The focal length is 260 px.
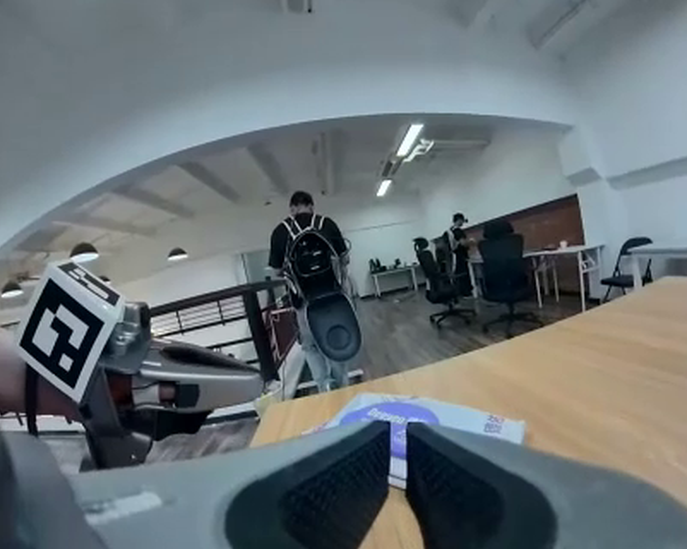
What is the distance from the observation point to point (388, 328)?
3532 millimetres

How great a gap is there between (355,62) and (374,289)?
14.098 feet

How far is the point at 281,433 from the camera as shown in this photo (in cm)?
31.4

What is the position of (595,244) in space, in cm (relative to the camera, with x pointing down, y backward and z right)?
(-39.2, -201.5, 273.4)

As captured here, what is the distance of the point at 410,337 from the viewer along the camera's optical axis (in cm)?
292.6

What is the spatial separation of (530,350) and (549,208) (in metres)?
3.688

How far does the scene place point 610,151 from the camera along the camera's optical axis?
167.2cm

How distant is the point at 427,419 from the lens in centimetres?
21.9

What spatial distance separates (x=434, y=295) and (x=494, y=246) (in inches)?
37.39

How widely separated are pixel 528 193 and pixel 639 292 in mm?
3596

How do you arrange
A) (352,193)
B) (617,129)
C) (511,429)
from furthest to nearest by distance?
(352,193)
(617,129)
(511,429)

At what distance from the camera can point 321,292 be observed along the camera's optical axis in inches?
65.37

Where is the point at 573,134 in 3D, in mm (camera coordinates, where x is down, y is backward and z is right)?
(-1628, -1961, 2411)

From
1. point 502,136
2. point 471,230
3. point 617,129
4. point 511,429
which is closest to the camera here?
point 511,429

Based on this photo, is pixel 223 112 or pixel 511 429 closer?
pixel 511 429

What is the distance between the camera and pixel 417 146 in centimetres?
388.2

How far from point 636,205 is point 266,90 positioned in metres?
3.619

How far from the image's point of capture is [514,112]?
1.897m

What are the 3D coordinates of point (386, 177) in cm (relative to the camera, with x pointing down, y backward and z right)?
(-202.0, -517.4, 83.4)

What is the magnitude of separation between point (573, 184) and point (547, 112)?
37.83 inches

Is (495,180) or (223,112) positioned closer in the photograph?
(223,112)

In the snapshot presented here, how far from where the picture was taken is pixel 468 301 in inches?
155.50

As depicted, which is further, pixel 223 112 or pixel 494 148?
pixel 494 148
